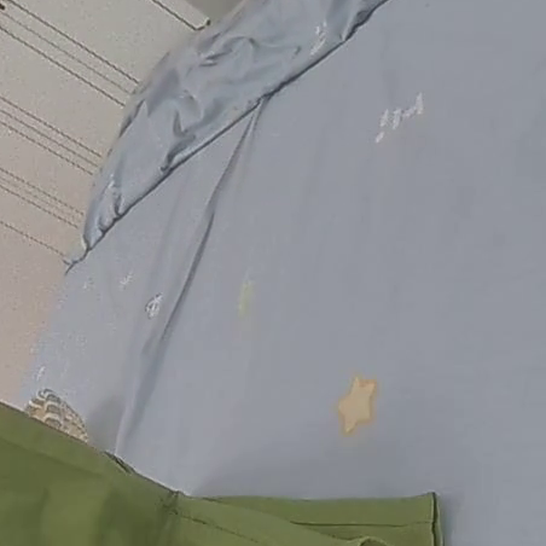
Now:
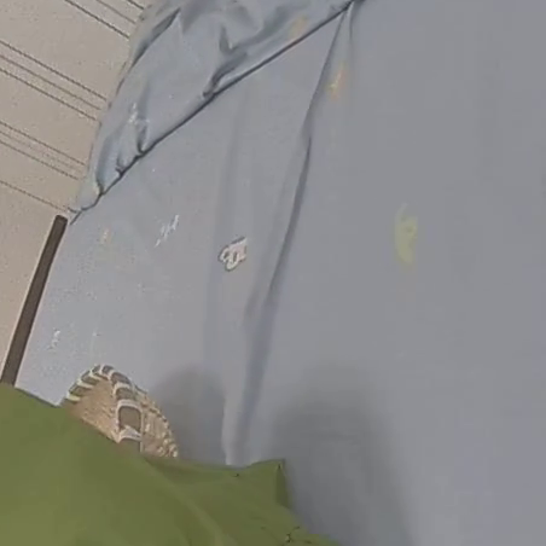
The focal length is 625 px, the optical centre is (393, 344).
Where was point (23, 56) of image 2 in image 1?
[36, 120]
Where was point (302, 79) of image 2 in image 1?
[221, 163]
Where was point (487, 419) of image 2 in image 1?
[252, 430]
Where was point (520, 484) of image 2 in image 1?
[258, 476]
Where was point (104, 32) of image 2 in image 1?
[106, 102]
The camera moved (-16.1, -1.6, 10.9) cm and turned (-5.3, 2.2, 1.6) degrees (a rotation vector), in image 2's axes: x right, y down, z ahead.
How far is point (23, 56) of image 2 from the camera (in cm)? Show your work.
In image 1: (36, 120)
Lens distortion: too large to triangulate
Estimated depth ≈ 147.1 cm
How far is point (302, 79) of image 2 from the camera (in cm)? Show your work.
In image 1: (221, 163)
Lens distortion: too large to triangulate
Estimated depth ≈ 62.9 cm
